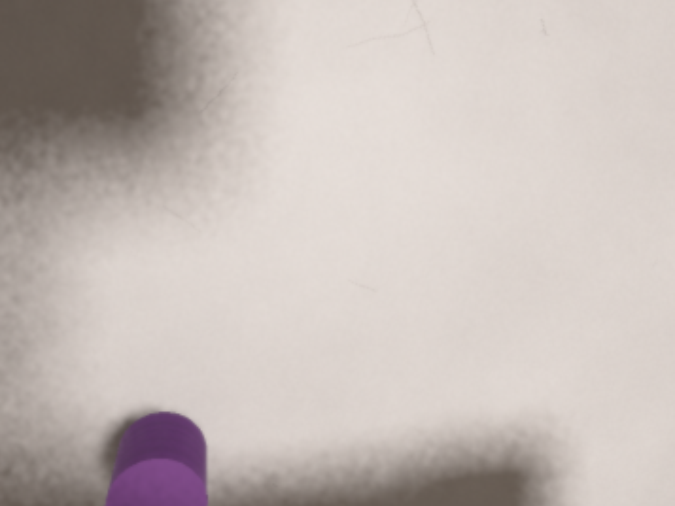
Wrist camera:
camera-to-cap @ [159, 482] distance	138 millimetres
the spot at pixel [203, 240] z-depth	154 millimetres
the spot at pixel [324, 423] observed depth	164 millimetres
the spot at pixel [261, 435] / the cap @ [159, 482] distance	29 millimetres
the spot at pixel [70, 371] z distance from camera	154 millimetres
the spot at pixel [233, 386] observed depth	160 millimetres
